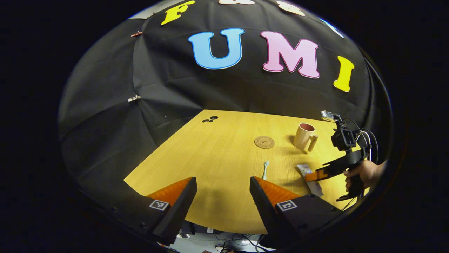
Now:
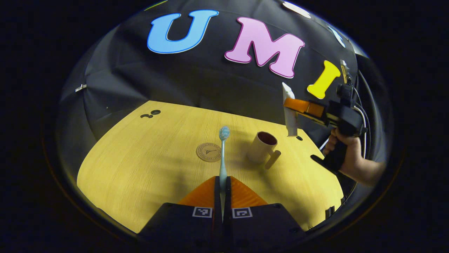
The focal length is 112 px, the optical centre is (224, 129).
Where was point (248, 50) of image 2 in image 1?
[279, 60]
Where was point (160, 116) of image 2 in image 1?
[219, 120]
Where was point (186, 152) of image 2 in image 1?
[247, 143]
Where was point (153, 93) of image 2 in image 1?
[207, 103]
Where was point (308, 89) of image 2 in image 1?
[334, 84]
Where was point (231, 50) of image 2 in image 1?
[267, 62]
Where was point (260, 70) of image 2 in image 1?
[292, 75]
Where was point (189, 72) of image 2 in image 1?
[237, 83]
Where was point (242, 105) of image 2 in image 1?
[284, 106]
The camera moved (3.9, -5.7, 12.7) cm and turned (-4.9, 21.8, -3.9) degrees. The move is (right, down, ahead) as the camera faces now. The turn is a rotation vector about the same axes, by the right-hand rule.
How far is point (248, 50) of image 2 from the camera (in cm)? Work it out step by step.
In image 1: (279, 60)
Lens distortion: too large to triangulate
Depth ≈ 36.8 cm
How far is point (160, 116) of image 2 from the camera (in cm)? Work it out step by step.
In image 1: (219, 120)
Lens distortion: too large to triangulate
Depth ≈ 47.6 cm
